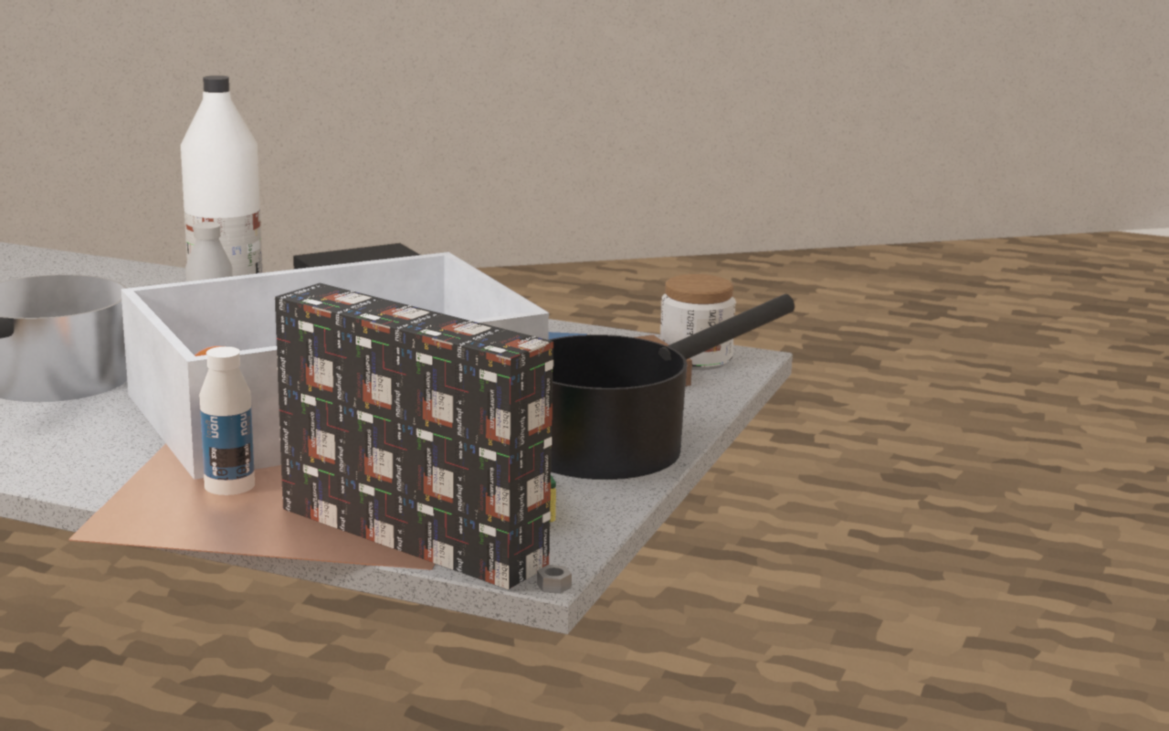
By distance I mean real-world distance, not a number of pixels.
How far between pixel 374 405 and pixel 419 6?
355.1 cm

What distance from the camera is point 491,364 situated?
1372 mm

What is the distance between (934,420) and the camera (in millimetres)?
3985

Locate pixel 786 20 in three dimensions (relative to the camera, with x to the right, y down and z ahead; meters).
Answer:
(0.616, -1.050, 5.169)

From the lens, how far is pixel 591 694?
275.6cm

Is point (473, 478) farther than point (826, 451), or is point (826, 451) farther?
point (826, 451)

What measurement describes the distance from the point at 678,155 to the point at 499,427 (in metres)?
3.90

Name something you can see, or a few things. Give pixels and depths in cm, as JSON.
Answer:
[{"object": "bottle", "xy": [226, 425], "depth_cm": 157.7}, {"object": "box", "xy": [416, 430], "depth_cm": 144.1}]

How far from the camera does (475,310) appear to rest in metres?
1.91

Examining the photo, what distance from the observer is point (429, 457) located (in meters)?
1.44

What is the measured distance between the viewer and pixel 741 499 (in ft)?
11.55

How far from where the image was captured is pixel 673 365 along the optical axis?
174.3cm

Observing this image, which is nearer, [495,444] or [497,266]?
[495,444]

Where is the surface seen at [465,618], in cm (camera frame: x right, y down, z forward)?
(-21.1, 44.6, 299.8)

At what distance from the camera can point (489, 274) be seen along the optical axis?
5.07 m

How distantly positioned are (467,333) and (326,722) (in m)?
1.41

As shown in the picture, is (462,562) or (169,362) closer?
(462,562)

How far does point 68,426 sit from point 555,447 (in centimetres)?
51.8
